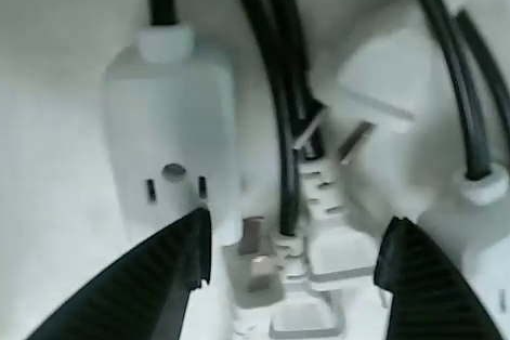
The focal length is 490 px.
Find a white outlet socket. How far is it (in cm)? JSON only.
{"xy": [171, 140], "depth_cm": 10.8}
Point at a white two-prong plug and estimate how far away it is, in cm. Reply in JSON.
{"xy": [315, 310], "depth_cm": 14.1}
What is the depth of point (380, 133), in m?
0.116
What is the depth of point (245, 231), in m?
0.136
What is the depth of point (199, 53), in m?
0.103
